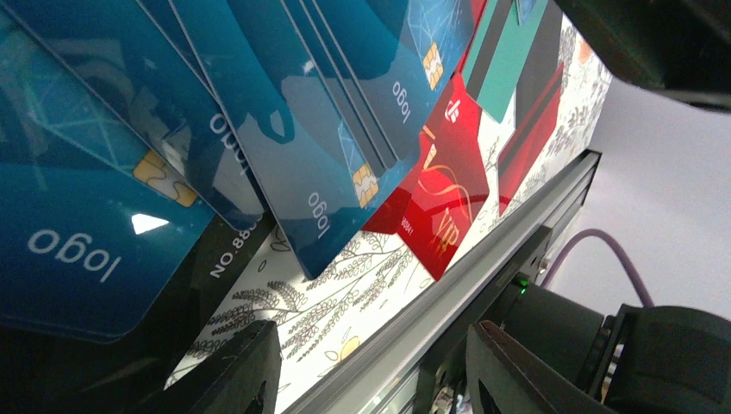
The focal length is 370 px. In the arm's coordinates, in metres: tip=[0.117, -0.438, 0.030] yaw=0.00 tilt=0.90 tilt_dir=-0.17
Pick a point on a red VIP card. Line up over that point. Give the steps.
Red VIP card: pixel (444, 208)
Going straight down, the gripper lands at: (312, 299)
Error right in the image: about 0.072 m
Error up in the image: about -0.005 m (measured in the arm's xy plane; from this camera angle, the point appears above the landing spot)
Image right, in the arm's axes = (cos(yaw), sin(yaw)) = (cos(0.00), sin(0.00)) = (1.000, 0.000)
Image up, in the arm's axes = (-sin(yaw), cos(yaw)) = (0.000, 1.000)
Move = error right * image right + error up * image up = 0.072 * (1.000, 0.000) + (-0.005) * (0.000, 1.000) = (0.072, -0.005) m
Target = tip + move = (0.117, -0.438) + (0.072, -0.005) = (0.189, -0.443) m
Length of the move = sqrt(0.072^2 + (-0.005)^2) = 0.072 m
Already lined up (within 0.02 m)? 0.072 >= 0.02, so no
